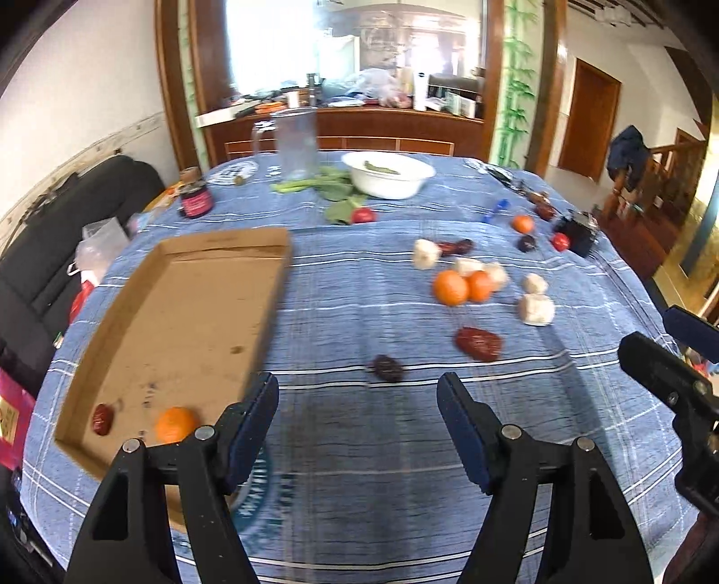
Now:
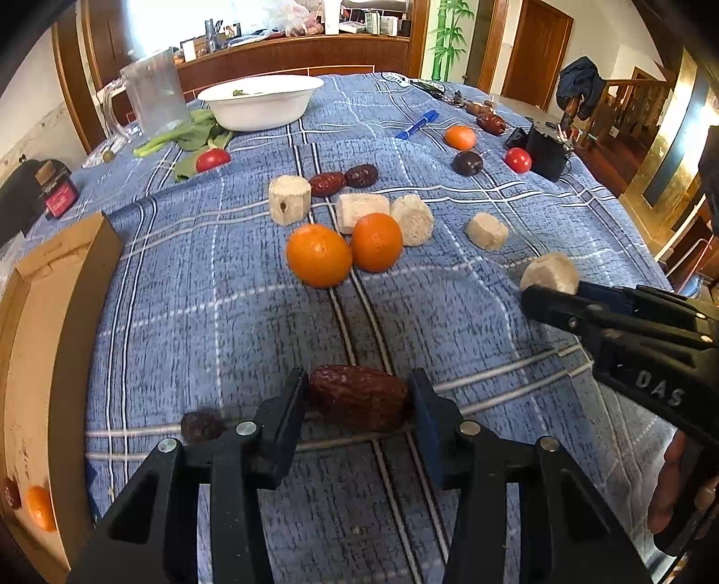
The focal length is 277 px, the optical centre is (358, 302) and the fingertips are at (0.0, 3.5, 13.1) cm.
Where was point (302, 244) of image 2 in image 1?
[445, 282]
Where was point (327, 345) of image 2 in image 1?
[453, 335]
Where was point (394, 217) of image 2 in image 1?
[488, 274]
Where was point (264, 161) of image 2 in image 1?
[400, 226]
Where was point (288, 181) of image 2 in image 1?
[426, 243]
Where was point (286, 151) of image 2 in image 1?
[415, 222]
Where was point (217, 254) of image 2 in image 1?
[382, 278]
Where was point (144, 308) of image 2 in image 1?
[325, 300]
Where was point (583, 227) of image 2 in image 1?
[599, 287]
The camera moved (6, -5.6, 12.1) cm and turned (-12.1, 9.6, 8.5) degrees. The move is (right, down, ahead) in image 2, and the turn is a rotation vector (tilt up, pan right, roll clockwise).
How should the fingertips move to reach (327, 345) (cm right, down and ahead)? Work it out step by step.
In image 1: (453, 335)
Lens distortion: small
Without the rotation = (453, 335) rotated by (12.1, -9.6, -8.5) degrees = (403, 266)
Shift in y = 266 - 345 = -79 px
Pixels from centre = 266 - 302 = -36 px
Depth = (focal length * move down - pixels from centre * move ahead) / shift = (277 * (-5.6) - (-36) * 12.1) / (-79) = (-1551.2 - (-435.6)) / (-79) = -1115.6 / (-79) = 14.1 cm
Right of the camera = (x - centre x) * depth / focal length = (327 - 358) * 14.1 / 277 = -1.6 cm
Down from the camera = (y - centre y) * depth / focal length = (345 - 302) * 14.1 / 277 = 2.2 cm
Offset = (right, down, depth) - fingertips = (-1.6, 2.2, 14.1) - (0.0, 3.5, 13.1) = (-1.6, -1.3, 1.0) cm
Between the fingers? maybe
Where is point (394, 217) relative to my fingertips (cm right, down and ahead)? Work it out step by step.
In image 1: (488, 274)
Lens distortion: too large to triangulate
Estimated depth ≈ 15.9 cm
Right of the camera ≈ 2.1 cm
Down from the camera ≈ -5.1 cm
Offset = (right, down, depth) - fingertips = (2.1, -5.1, 15.9) - (0.0, 3.5, 13.1) = (2.1, -8.6, 2.8) cm
Between the fingers? no
